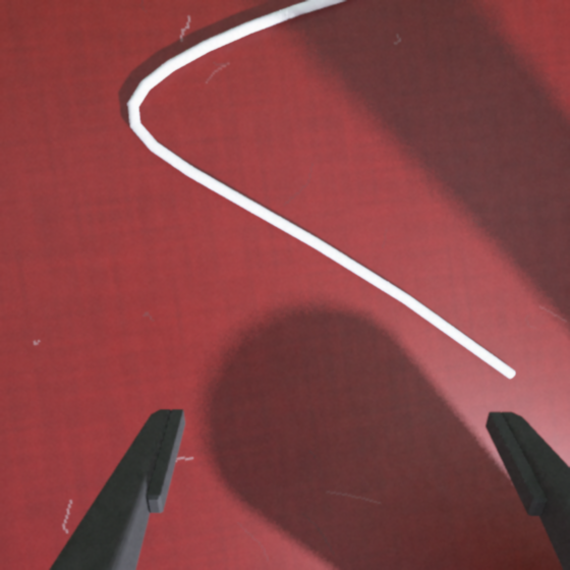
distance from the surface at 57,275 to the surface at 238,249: 2.5 inches
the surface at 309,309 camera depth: 7.3 inches
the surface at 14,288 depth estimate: 6.8 inches
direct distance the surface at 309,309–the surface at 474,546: 4.5 inches
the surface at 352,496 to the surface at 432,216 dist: 4.4 inches
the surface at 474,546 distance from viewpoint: 7.7 inches
